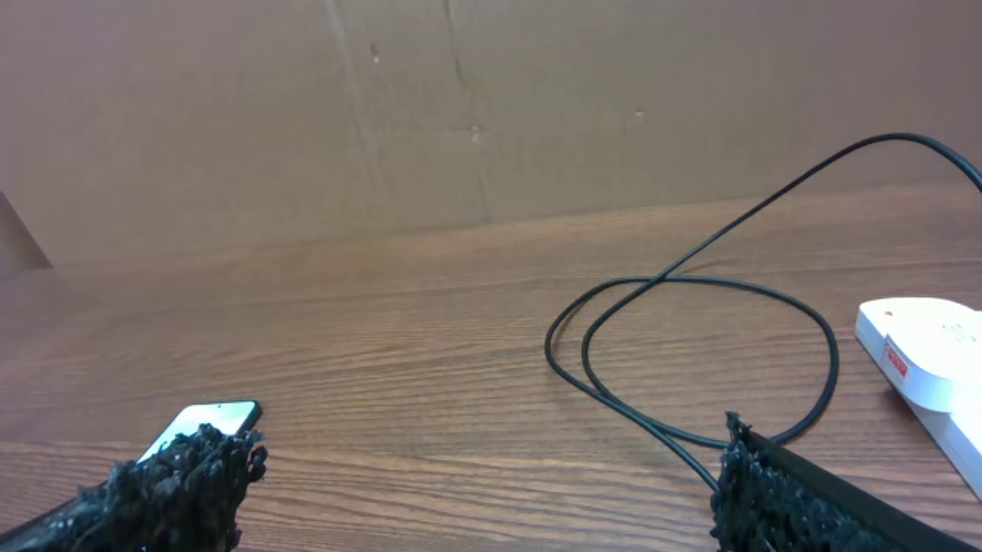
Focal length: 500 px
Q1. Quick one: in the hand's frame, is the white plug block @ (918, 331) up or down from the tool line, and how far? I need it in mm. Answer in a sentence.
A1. The gripper's vertical error to the white plug block @ (918, 331), expressed in its own frame, is 76 millimeters down.

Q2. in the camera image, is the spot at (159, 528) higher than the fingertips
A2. No.

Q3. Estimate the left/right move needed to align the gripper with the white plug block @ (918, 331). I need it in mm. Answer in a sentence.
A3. The lateral offset of the white plug block @ (918, 331) from the gripper fingertips is 246 millimeters right.

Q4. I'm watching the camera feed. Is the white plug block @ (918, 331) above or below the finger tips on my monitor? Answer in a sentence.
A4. The white plug block @ (918, 331) appears above the finger tips in the photo.

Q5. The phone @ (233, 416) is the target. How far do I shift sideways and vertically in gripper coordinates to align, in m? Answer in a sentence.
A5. Aligning the claw with the phone @ (233, 416) in the end effector's frame takes 0.201 meters left and 0.194 meters down.

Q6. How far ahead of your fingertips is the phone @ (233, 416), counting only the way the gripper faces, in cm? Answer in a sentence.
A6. Ignoring sideways offset, the phone @ (233, 416) is ahead of the fingertips along the gripper's axis by 23.6 centimeters.

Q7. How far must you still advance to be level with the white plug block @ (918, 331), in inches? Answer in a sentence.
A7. In the pointing direction, the distance still to close between the jaws and the white plug block @ (918, 331) is 6.8 inches.

